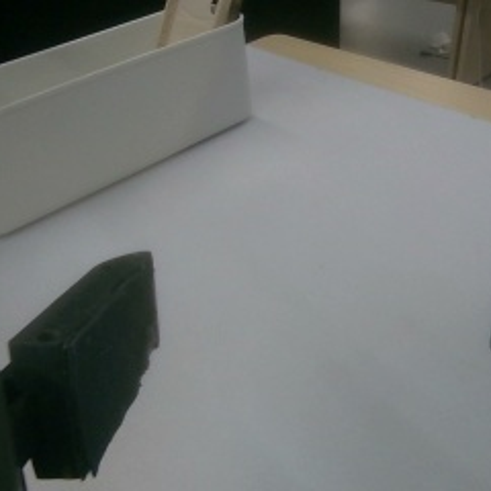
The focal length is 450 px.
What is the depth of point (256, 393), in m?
0.23
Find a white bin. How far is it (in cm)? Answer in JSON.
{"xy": [27, 134], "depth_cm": 31.8}
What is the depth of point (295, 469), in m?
0.20
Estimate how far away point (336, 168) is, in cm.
36.8
